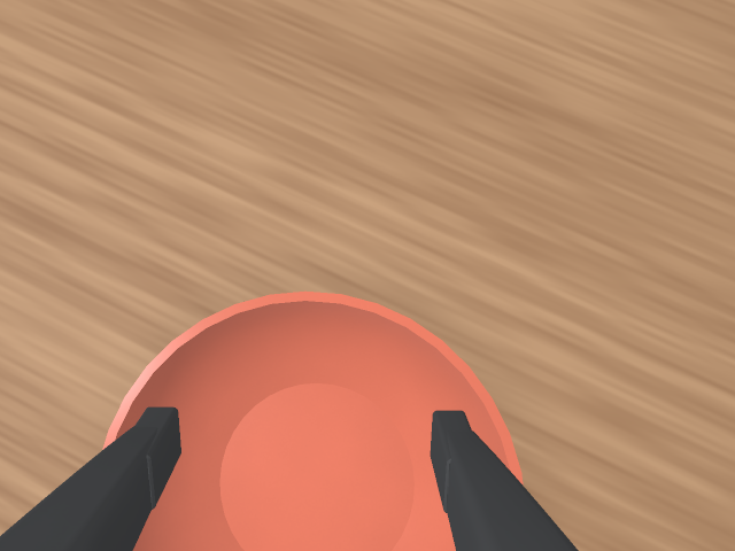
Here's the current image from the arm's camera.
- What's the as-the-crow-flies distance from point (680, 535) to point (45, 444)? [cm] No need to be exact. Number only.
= 23
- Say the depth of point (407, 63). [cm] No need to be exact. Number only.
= 22
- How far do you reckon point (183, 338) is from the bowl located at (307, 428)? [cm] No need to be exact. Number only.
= 6
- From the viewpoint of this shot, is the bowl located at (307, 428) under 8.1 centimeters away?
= no
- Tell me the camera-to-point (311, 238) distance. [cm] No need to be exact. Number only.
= 21
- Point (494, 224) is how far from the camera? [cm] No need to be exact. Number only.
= 21
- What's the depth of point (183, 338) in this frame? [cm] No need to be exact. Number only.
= 17
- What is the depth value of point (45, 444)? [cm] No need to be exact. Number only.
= 21
